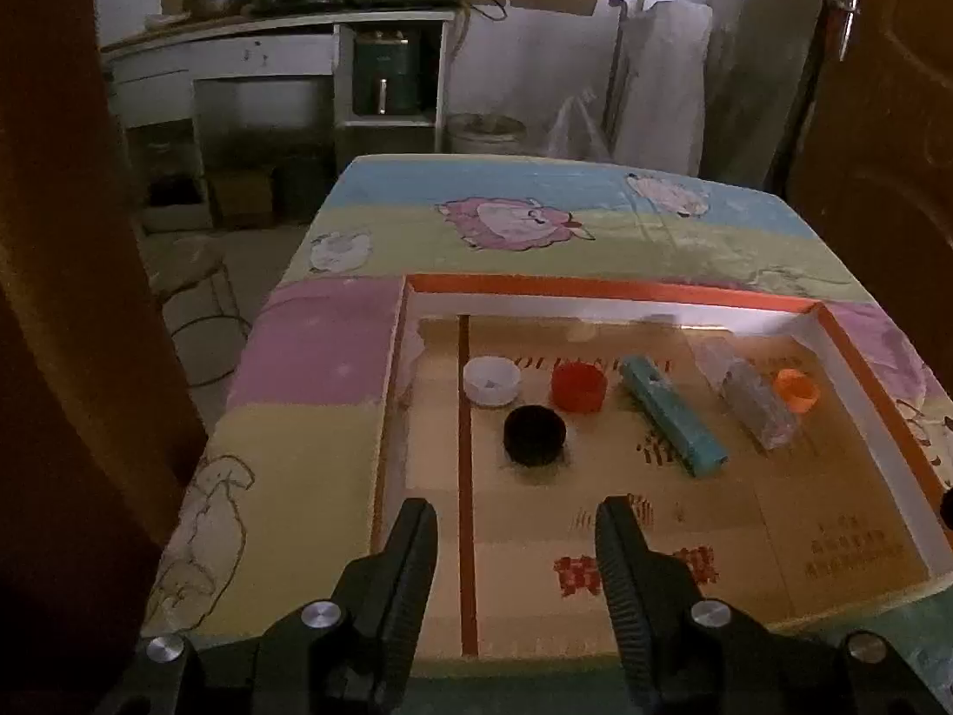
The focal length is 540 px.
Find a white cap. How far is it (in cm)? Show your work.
Position in the image: (492, 380)
Opposite edges: (463, 382), (520, 382)
Size in the image = 520 - 463 = 57 px
True size ≈ 3.0 cm
Distance from the camera = focal length × true size / size in the image = 540 × 3.0 / 57 = 28.4 cm
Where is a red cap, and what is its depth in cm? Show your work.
Position in the image: (579, 387)
Opposite edges: (551, 385), (606, 389)
Size in the image = √((606 - 551)² + (389 - 385)²) = 55 px
True size ≈ 3.0 cm
Distance from the camera = focal length × true size / size in the image = 540 × 3.0 / 55 = 29.5 cm
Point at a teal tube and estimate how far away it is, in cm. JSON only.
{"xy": [672, 424], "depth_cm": 26.9}
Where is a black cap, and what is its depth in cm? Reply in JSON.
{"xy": [536, 434], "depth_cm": 25.6}
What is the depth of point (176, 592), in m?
0.182
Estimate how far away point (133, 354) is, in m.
0.187
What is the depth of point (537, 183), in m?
0.531
